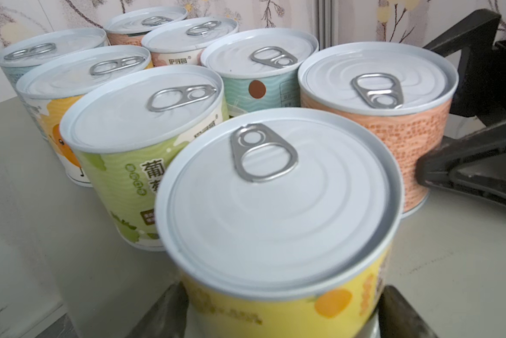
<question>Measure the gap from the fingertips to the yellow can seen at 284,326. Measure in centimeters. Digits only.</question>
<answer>2.8</answer>
